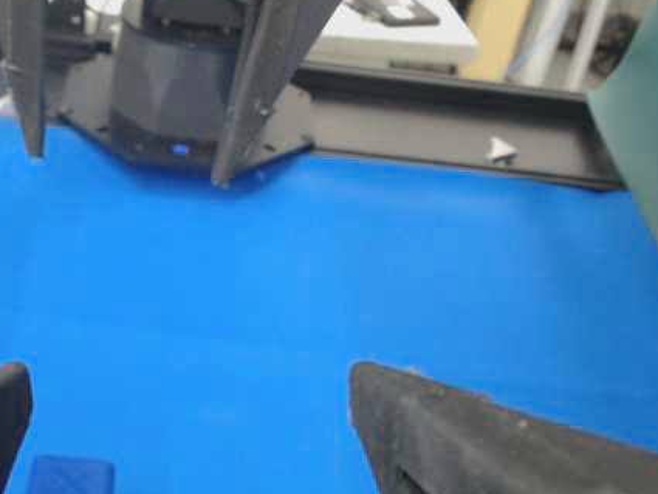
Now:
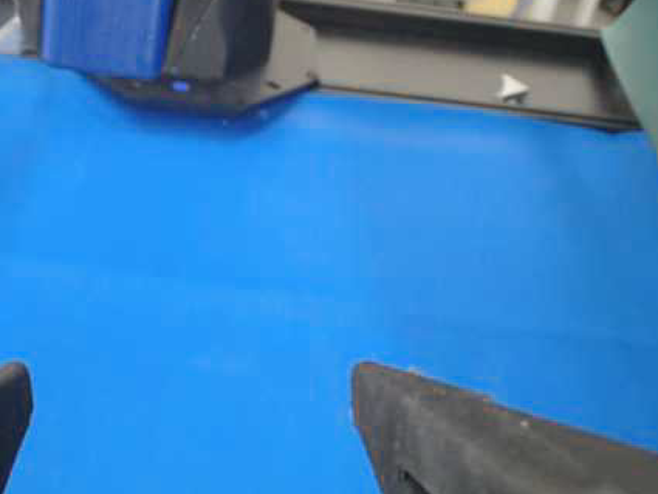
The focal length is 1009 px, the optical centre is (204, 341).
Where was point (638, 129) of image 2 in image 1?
[624, 189]
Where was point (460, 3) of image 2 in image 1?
[452, 69]
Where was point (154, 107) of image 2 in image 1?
[154, 169]
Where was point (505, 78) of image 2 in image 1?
[493, 140]
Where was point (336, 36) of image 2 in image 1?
[331, 100]
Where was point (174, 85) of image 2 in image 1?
[174, 148]
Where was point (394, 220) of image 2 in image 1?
[387, 278]
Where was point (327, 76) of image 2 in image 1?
[322, 139]
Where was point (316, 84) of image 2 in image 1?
[312, 146]
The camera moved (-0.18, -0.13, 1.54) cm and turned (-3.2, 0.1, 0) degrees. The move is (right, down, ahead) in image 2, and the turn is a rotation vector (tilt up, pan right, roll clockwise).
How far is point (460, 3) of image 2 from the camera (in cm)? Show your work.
In image 1: (452, 69)
Lens distortion: small
With the camera's turn undone = (452, 69) rotated by (3.2, -0.1, 0) degrees = (454, 8)
Parallax in x = 454 - 460 = -6 px, too small to triangulate
Depth by eye: about 104.2 cm
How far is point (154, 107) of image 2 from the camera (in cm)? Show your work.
In image 1: (154, 169)
Lens distortion: small
With the camera's turn undone = (154, 169) rotated by (3.2, -0.1, 0) degrees = (152, 110)
Parallax in y = 110 - 107 = 3 px, too small to triangulate
Depth by eye: about 72.2 cm
